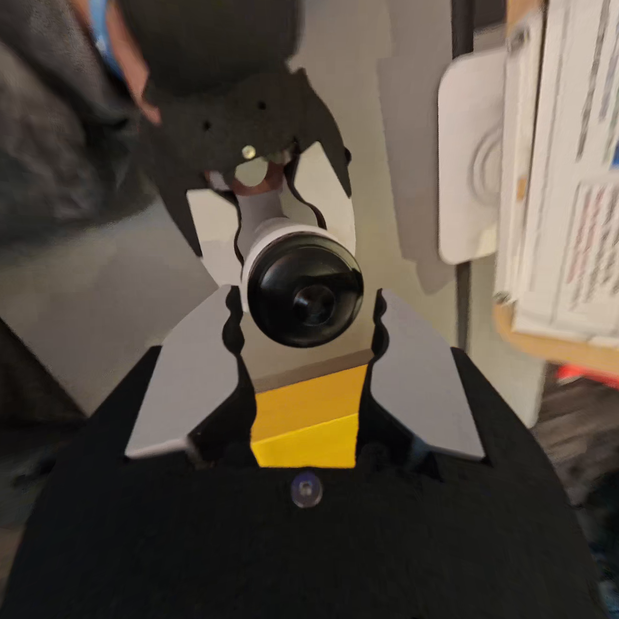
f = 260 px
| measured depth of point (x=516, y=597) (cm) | 3.8 |
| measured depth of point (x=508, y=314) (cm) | 27.5 |
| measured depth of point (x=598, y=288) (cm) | 21.3 |
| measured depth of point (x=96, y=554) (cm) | 4.1 |
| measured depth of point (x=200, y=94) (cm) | 12.6 |
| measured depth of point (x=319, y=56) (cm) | 26.0 |
